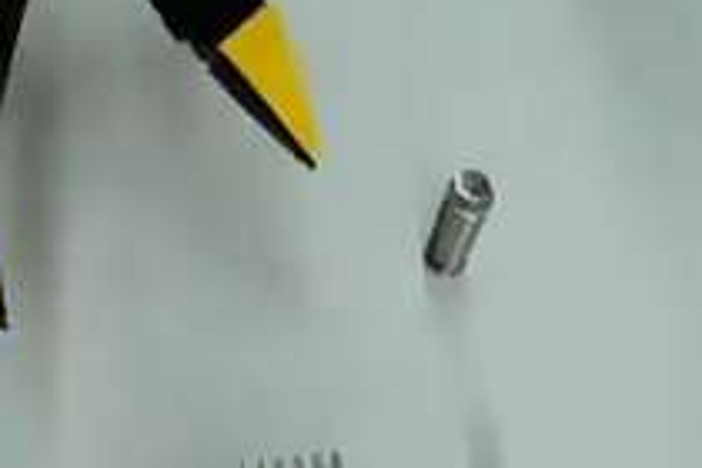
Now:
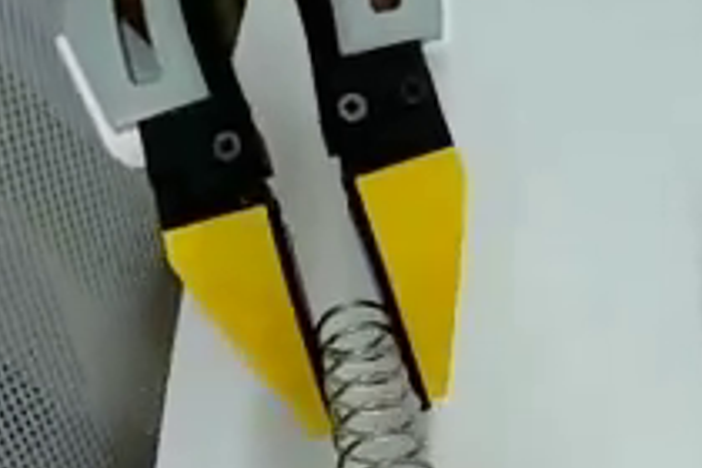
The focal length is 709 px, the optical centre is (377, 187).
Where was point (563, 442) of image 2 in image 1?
[294, 337]
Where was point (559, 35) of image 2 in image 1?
out of view
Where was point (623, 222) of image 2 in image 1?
[349, 150]
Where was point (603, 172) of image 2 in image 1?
[333, 108]
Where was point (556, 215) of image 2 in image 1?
hidden
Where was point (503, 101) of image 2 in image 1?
hidden
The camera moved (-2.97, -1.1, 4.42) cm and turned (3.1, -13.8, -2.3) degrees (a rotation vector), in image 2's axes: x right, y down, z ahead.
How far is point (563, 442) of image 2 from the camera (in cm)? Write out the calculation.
In image 1: (294, 337)
Lens distortion: too large to triangulate
Depth ≈ 20.3 cm
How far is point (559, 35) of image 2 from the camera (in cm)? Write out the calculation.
In image 1: out of view, so can't triangulate
Depth ≈ 29.8 cm
